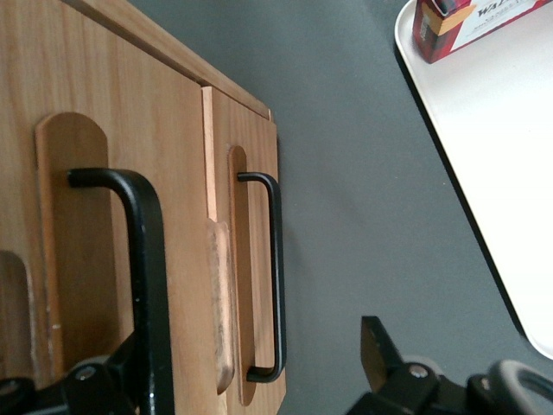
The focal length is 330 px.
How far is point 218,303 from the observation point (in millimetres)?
244

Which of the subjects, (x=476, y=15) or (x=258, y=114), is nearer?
(x=476, y=15)

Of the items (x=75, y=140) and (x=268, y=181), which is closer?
(x=75, y=140)

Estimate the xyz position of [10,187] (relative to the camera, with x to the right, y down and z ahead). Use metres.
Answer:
(-0.086, -0.007, 0.105)

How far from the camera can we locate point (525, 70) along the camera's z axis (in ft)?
1.015

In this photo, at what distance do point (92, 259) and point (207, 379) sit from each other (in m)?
0.138

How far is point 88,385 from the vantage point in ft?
0.297

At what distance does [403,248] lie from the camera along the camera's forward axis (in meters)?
0.355

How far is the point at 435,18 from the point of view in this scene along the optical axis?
25.4 cm

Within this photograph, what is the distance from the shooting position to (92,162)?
0.435ft

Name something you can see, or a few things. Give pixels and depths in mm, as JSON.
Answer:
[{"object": "black handle", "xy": [143, 259], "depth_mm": 115}]

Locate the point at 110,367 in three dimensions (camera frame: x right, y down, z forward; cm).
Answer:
(-5.4, 5.1, 10.5)

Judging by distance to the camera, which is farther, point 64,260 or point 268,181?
point 268,181

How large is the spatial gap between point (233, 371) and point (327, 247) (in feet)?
0.568

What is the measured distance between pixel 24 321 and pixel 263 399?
0.854 ft

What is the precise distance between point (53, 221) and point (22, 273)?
19 millimetres

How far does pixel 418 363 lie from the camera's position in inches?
3.82

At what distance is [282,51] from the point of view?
376 millimetres
